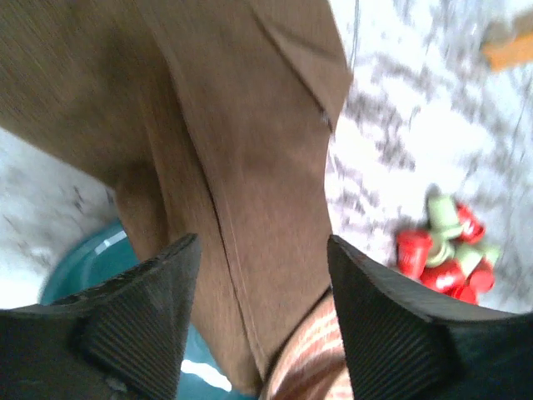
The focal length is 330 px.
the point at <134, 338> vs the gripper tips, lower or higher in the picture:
lower
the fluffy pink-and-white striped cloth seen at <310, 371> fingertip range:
6.0 inches
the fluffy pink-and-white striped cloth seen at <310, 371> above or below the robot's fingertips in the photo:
below
